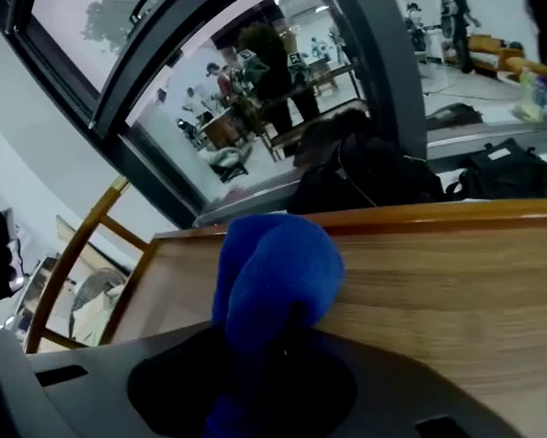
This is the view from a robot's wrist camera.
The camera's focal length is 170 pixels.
As far as I can tell, the blue cloth near [272, 272] is 8 cm from the camera.
Between the blue cloth near [272, 272] and the spot at pixel [323, 265], the distance is 3 cm.
Taking depth into account, the spot at pixel [273, 288] and the spot at pixel [156, 184] are 83 cm apart.
Of the pair the spot at pixel [173, 162] and the spot at pixel [387, 312], the one farther out is the spot at pixel [173, 162].
